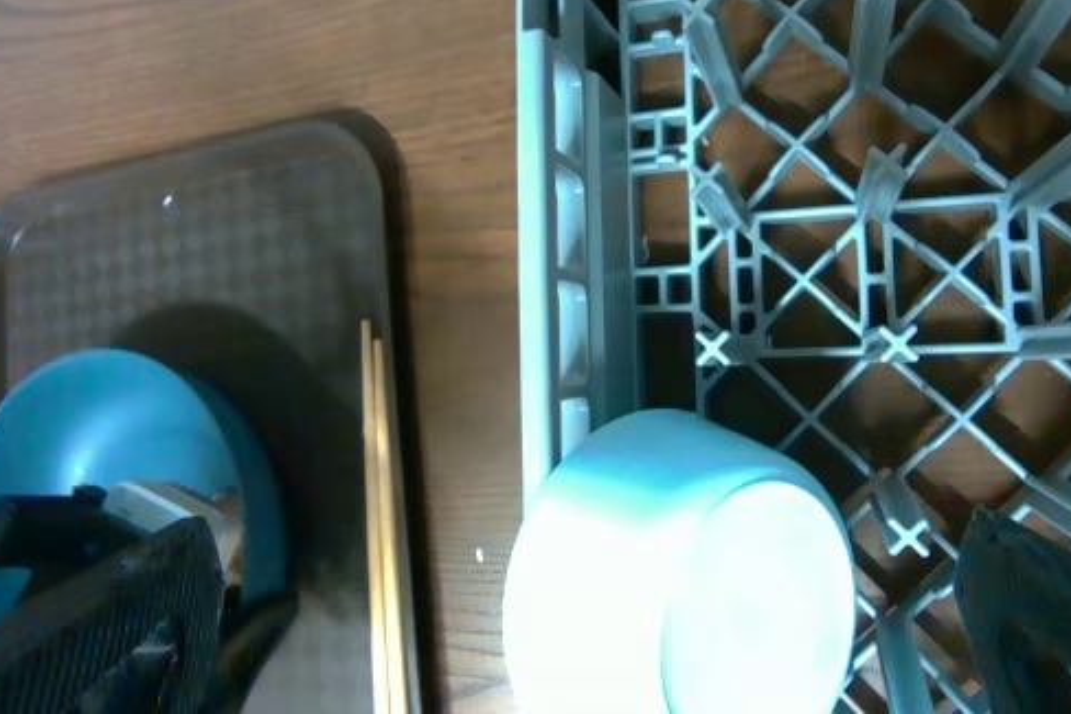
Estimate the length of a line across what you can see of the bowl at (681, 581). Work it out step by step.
Physical size: about 10.6 cm
Edges: (510, 562), (850, 562)
Apparent size = 850 - 510 = 340 px
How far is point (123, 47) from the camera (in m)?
0.423
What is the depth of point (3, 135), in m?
0.451
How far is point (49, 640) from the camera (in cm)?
6.5
